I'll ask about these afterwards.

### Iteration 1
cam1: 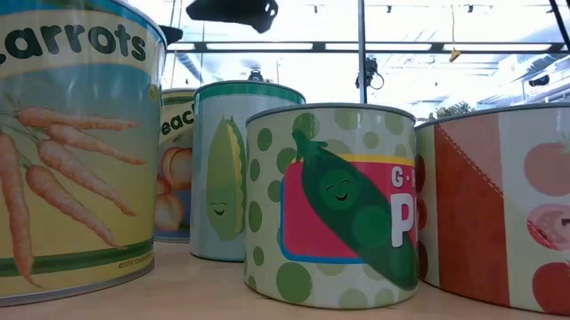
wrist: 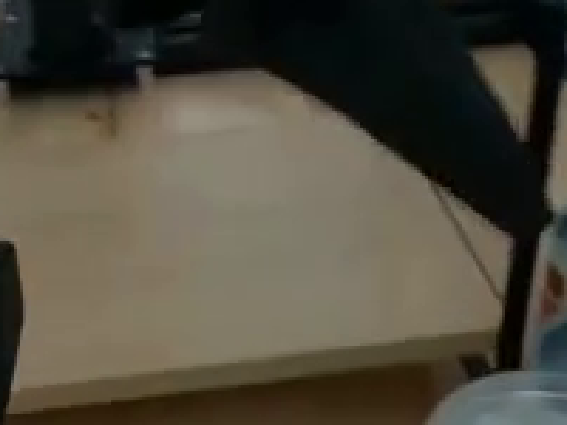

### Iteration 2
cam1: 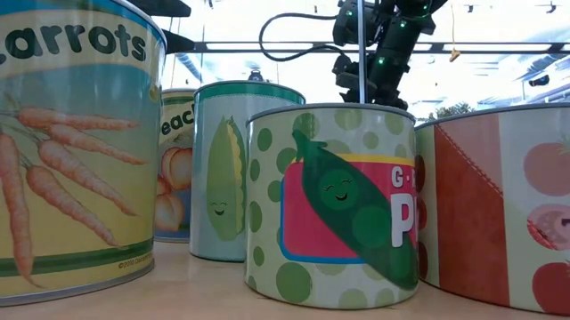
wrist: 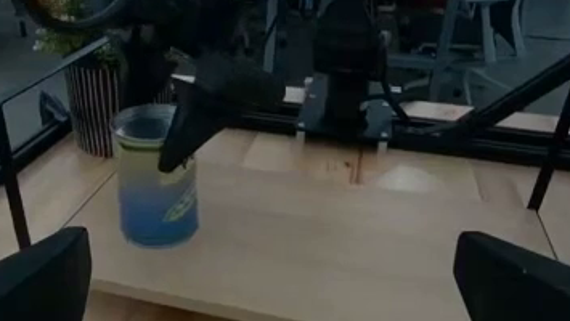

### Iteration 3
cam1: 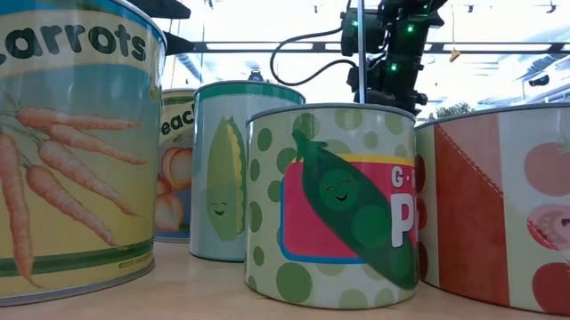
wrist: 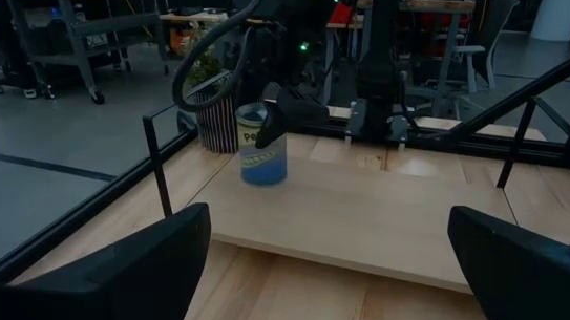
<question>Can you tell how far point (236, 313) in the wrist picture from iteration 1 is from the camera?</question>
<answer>38.3 cm</answer>
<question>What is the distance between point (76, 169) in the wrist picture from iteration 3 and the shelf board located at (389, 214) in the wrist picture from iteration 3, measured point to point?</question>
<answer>247.7 cm</answer>
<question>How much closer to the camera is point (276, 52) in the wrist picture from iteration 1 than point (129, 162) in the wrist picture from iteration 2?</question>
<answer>18.7 cm</answer>
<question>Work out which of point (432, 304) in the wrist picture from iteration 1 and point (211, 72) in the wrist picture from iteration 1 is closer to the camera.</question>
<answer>point (432, 304) in the wrist picture from iteration 1</answer>
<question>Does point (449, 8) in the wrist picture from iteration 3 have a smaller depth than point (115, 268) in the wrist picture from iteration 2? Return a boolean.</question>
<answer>false</answer>
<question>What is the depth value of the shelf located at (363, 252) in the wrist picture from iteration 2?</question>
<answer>42.8 cm</answer>
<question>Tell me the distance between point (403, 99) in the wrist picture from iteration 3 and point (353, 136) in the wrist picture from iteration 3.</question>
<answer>11.8 cm</answer>
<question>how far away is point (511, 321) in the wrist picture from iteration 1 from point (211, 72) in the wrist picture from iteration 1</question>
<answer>39.6 cm</answer>
